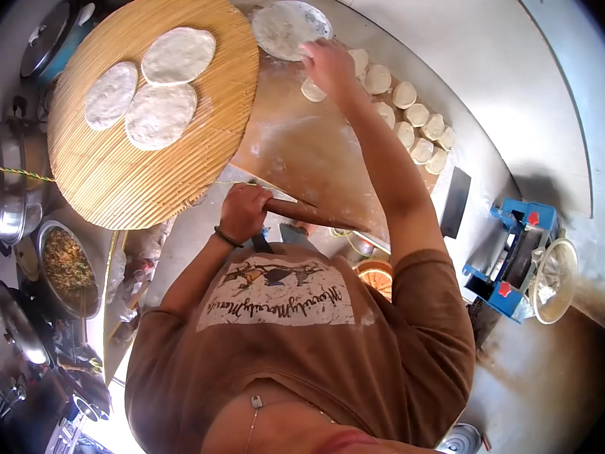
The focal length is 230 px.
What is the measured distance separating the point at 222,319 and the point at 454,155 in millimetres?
849

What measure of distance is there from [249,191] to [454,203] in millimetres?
733

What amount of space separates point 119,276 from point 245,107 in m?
1.260

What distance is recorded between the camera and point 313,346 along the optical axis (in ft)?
0.668

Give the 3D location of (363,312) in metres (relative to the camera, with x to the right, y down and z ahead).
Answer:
(0.068, 0.095, 0.240)

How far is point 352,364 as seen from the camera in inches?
7.26

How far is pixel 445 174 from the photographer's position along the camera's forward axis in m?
0.681

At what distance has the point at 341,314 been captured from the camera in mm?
227

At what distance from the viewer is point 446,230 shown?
74.7cm

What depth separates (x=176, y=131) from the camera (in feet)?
1.164

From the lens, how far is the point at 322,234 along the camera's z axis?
1954mm

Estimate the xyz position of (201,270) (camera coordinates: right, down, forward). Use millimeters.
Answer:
(-201, 87, 428)

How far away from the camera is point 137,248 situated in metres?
1.533

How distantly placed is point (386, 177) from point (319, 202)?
0.286 meters

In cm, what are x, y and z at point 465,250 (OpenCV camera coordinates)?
(70.5, 10.6, 82.2)

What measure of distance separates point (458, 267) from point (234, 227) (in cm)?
91.5

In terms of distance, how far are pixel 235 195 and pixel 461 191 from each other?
806 millimetres

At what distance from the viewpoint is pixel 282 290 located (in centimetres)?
26.6
